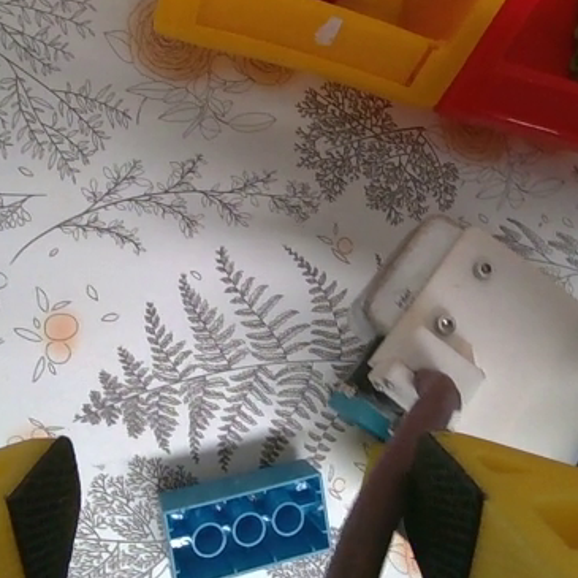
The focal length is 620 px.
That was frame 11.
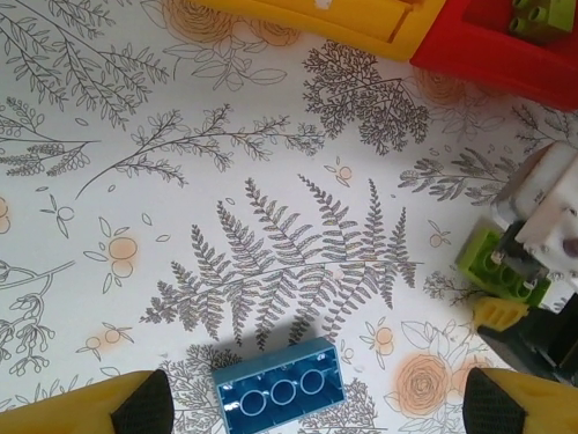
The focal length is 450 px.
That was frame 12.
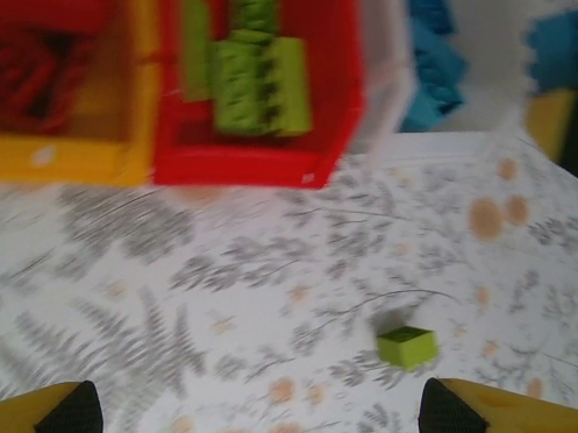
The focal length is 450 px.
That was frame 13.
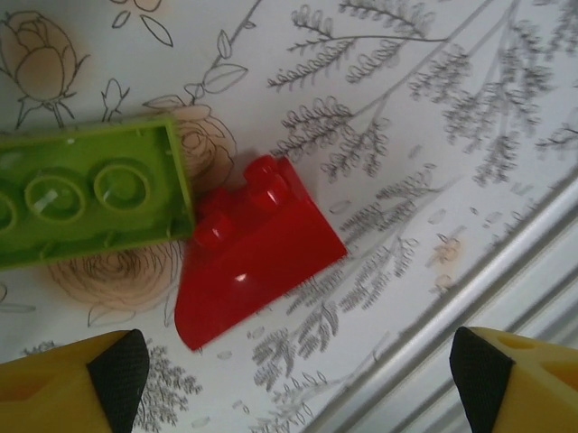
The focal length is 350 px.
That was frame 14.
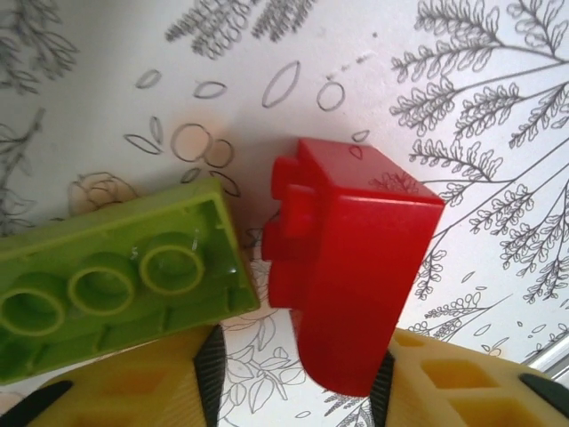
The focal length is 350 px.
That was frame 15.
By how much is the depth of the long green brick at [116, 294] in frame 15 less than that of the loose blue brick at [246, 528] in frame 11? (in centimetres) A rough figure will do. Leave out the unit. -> 16
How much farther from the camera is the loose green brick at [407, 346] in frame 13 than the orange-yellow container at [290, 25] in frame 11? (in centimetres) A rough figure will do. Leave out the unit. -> 9
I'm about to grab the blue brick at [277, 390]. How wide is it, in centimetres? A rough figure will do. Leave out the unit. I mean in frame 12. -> 4
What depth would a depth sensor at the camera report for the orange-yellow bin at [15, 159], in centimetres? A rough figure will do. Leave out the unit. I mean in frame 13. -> 24
